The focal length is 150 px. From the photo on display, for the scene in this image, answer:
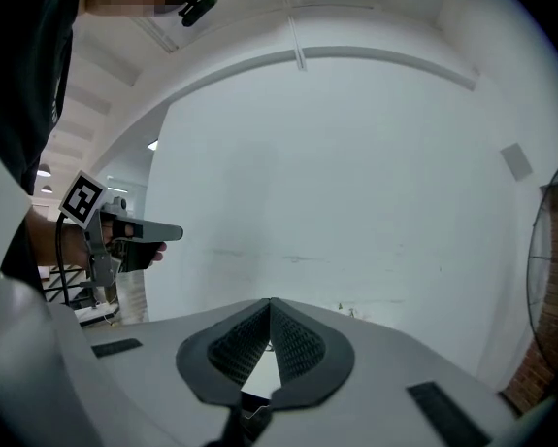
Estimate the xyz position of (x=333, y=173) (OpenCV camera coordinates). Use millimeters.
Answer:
(200, -184, 510)

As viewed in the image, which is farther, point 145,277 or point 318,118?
point 145,277

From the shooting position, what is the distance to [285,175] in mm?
553

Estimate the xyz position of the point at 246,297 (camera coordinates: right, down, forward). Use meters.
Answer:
(-0.134, 0.306, 0.551)

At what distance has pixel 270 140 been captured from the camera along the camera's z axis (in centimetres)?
58.1

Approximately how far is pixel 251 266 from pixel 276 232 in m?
0.167

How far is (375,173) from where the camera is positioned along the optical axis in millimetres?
473

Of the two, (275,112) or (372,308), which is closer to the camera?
(372,308)

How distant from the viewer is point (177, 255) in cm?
65.6

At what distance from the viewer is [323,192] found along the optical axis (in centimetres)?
51.4

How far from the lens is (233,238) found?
1.921ft

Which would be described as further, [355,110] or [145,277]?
[145,277]

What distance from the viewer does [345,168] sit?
1.639ft

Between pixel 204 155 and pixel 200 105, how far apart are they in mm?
428

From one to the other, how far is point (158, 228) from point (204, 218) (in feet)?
1.578

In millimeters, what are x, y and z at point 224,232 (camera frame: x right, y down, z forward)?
(-232, 39, 598)

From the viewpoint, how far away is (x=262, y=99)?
60.9 cm

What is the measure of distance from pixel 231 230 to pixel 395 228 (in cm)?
62.6

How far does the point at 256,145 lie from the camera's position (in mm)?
593

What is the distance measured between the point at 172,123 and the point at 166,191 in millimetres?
533

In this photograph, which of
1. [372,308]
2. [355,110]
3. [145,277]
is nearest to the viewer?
[372,308]

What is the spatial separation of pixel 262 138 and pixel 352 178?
1.340 feet

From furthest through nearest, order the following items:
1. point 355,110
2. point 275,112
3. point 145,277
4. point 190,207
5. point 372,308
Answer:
point 145,277, point 190,207, point 275,112, point 355,110, point 372,308
